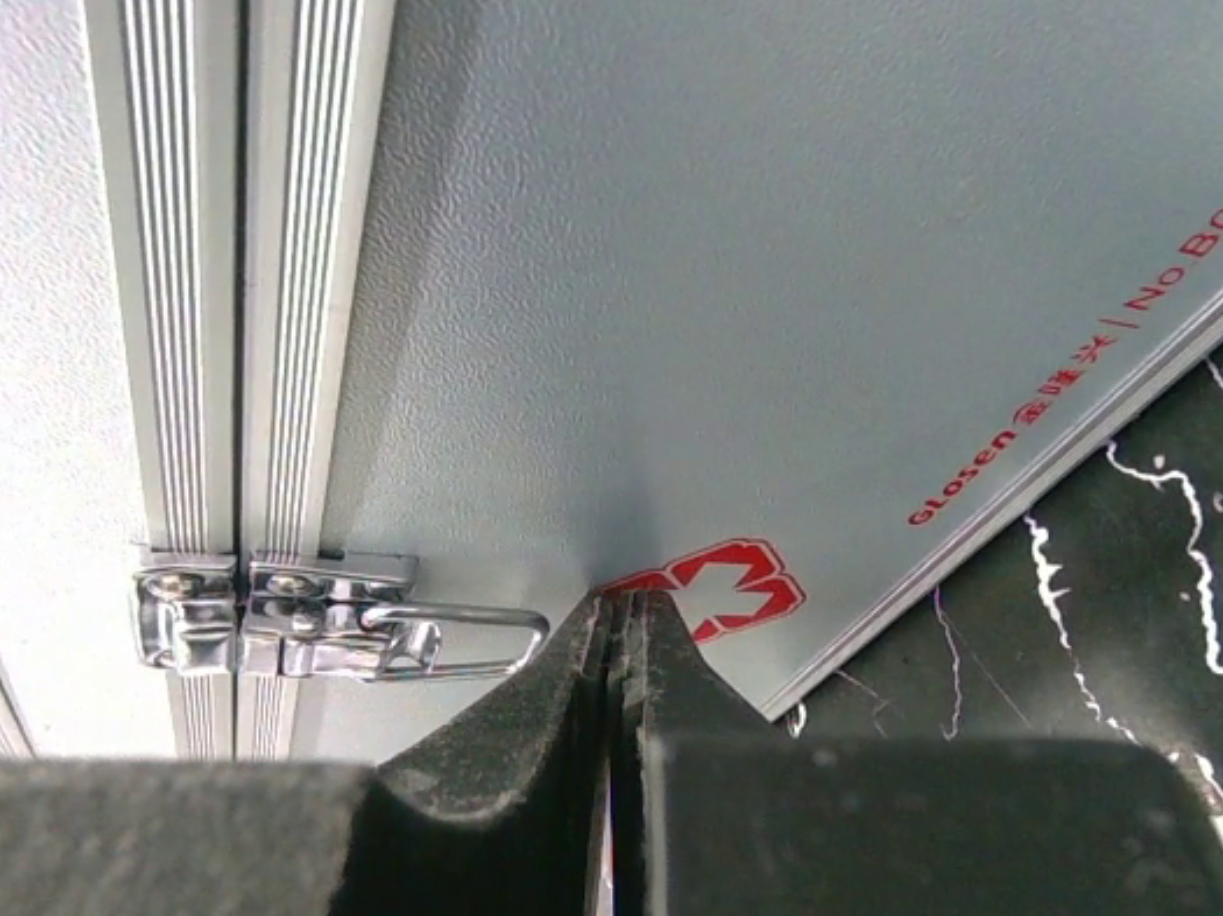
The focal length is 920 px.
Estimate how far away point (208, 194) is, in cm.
7.5
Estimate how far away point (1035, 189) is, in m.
0.093
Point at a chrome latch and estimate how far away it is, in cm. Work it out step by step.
Position in the image: (182, 590)
Edges: (136, 612), (236, 612)
Apparent span = 236 - 136 = 100 px
Real span: about 1.3 cm
Distance from the camera = focal length * real span / apparent span = 920 * 1.3 / 100 = 12.0 cm
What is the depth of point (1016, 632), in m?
0.153
